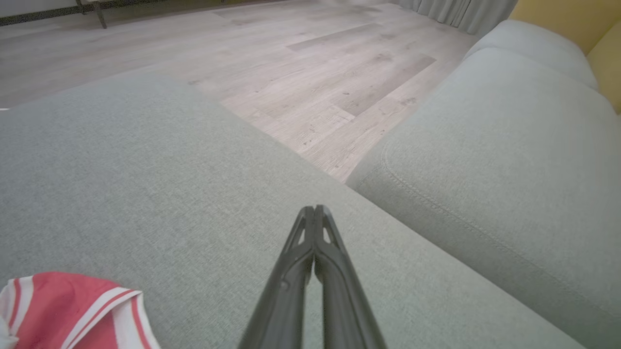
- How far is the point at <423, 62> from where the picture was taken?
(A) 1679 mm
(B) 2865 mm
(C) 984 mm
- A
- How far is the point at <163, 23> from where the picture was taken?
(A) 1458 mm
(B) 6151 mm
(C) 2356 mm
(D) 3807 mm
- A
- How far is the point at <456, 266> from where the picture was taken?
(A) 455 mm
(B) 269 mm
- B
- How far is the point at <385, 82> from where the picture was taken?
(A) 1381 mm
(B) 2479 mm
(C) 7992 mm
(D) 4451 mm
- A
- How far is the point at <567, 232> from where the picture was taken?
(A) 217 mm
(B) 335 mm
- B
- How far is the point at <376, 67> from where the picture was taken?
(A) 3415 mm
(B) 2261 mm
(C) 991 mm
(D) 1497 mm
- D
